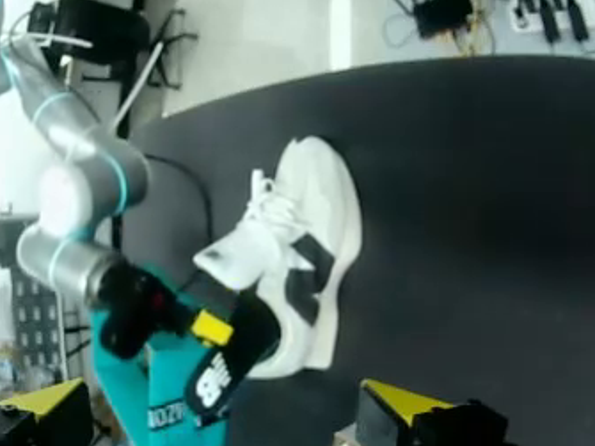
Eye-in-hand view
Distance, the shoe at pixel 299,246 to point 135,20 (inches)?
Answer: About 93.4 inches.
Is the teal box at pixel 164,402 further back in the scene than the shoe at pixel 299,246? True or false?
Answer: True.
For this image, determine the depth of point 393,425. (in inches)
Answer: About 3.5 inches.
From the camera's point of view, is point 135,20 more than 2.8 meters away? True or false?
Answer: False.
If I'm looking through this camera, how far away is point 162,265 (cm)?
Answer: About 82.7 centimeters.
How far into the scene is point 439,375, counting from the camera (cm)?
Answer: About 34.9 centimeters.
